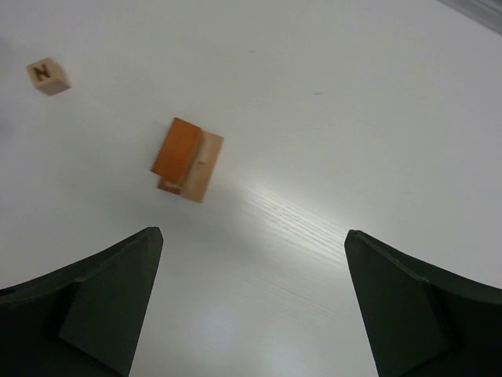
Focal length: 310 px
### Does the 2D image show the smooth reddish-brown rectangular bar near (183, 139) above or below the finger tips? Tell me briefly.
The smooth reddish-brown rectangular bar near (183, 139) appears above the finger tips in the 2D image.

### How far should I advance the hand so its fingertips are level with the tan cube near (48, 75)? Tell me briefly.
About 273 mm.

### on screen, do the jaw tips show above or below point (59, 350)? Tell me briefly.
In the picture, the jaw tips are above point (59, 350).

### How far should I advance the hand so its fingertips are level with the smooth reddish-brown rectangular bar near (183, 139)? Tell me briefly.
About 158 mm.

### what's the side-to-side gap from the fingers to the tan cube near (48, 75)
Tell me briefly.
249 mm left.

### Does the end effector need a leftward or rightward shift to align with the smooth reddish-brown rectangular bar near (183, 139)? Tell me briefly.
Left, that's it.

